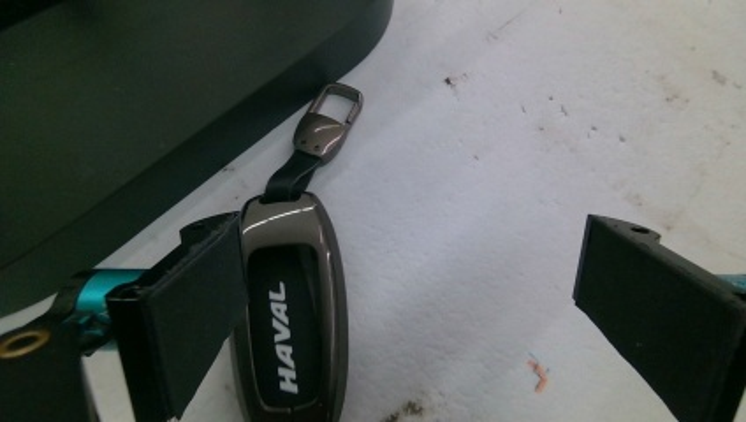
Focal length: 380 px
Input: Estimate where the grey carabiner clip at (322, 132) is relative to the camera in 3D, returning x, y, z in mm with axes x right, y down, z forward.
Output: (-22, -35, 168)
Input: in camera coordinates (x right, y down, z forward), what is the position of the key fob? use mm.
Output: (-30, 45, 136)
